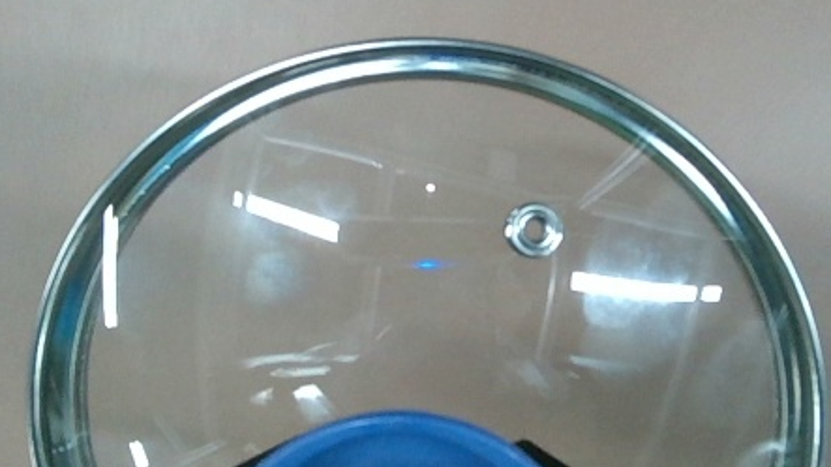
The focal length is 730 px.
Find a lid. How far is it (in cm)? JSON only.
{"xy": [460, 229], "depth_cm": 31.6}
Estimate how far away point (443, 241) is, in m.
0.314
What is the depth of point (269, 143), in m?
0.260
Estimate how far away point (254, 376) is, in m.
0.274
